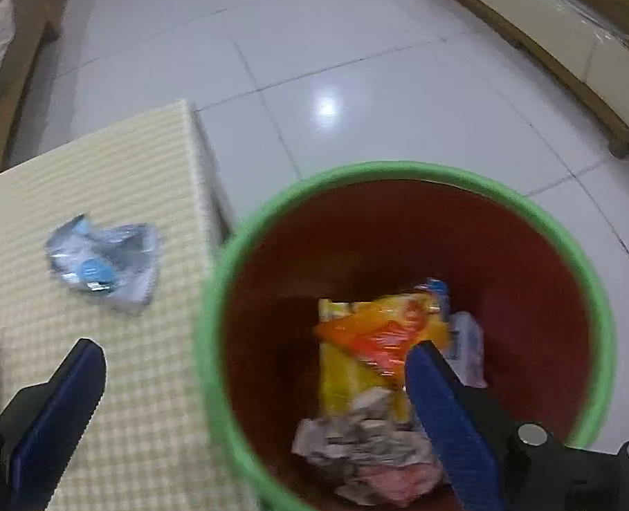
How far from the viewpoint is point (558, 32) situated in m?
0.872

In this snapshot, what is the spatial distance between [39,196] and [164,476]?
299 mm

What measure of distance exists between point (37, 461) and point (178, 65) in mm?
1385

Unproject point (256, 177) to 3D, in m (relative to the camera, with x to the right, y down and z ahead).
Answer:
(-0.128, -0.174, 0.933)

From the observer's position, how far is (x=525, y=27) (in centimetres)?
98.7

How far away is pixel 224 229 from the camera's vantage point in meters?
0.376

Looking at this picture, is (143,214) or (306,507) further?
(143,214)

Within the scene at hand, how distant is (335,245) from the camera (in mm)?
327

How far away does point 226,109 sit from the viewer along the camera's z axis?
107.1 centimetres

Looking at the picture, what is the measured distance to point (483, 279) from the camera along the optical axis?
336mm

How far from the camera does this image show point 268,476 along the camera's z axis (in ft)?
0.648

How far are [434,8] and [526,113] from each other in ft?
1.884

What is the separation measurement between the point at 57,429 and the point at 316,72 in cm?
117.6

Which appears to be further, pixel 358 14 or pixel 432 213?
pixel 358 14

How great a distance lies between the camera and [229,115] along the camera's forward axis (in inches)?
41.49

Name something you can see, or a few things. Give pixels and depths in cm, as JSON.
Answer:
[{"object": "green-rimmed bin", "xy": [400, 173], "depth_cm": 29.1}]

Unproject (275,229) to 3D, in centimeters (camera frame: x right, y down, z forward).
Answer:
(-2.5, -1.7, 27.2)

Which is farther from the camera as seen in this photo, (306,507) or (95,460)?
(95,460)
